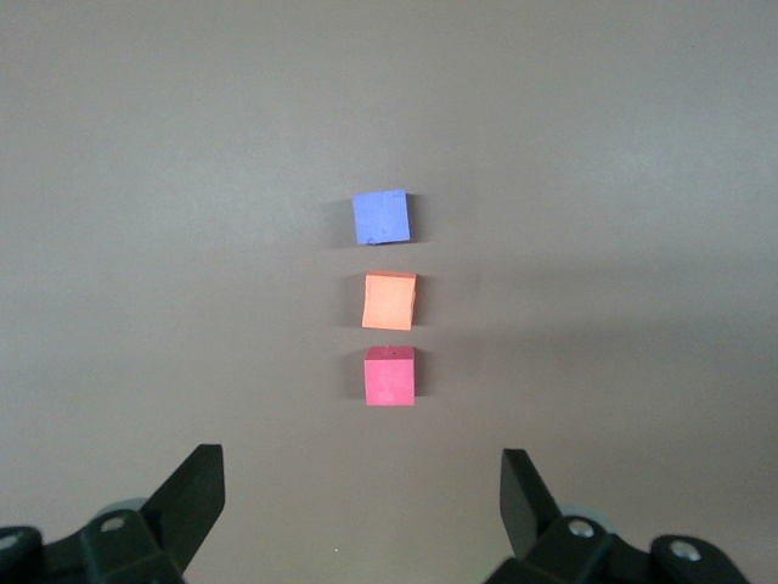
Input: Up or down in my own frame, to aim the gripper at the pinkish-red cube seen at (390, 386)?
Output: down
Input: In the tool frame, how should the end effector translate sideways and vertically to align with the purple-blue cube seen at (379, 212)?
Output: left 0.2 inches, up 5.0 inches
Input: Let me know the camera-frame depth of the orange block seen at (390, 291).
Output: 22.1 inches
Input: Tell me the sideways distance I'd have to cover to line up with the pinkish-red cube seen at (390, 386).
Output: right 0.3 inches
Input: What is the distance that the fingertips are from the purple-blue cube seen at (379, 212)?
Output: 16.4 inches
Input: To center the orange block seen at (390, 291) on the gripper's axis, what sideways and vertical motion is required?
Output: right 0.3 inches, up 1.3 inches
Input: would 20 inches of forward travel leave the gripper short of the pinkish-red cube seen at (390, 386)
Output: no
